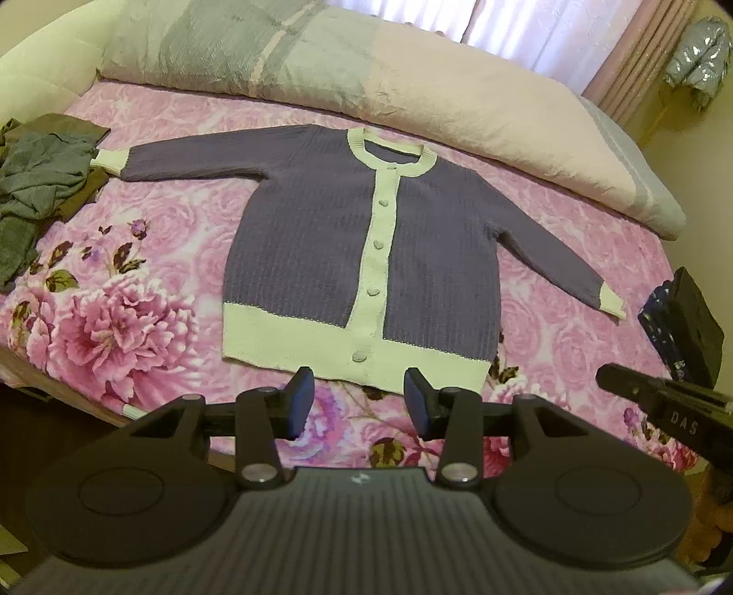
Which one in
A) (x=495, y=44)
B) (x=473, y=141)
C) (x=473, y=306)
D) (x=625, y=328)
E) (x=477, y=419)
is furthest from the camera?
(x=495, y=44)

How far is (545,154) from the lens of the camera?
2.490 feet

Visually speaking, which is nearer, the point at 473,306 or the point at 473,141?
the point at 473,306

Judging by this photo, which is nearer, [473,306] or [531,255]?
[473,306]

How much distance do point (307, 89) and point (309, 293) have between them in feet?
1.73

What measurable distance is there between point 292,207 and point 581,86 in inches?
79.02

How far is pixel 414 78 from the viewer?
0.75 meters

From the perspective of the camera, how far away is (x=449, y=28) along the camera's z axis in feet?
4.64

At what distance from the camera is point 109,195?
20.03 inches

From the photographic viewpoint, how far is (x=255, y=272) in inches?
19.11

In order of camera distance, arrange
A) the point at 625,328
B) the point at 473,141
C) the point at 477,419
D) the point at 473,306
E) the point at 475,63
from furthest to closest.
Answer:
the point at 475,63 > the point at 473,141 > the point at 625,328 > the point at 473,306 > the point at 477,419

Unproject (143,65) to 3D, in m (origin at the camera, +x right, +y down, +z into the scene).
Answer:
(-0.606, -0.622, 0.643)

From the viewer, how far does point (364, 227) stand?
0.58 metres

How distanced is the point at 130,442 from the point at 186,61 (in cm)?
94.7

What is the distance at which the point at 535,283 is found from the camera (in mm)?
615

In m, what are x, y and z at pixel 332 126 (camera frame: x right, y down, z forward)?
(-0.067, -0.381, 0.732)

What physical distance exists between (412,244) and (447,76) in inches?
23.06

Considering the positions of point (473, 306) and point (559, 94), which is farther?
point (559, 94)

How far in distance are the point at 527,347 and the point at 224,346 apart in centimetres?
48.4

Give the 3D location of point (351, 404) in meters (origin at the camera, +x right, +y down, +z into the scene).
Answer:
(-0.013, 0.153, 0.430)

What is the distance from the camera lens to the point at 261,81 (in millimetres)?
690

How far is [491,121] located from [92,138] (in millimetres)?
985

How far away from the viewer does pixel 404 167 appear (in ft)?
2.30
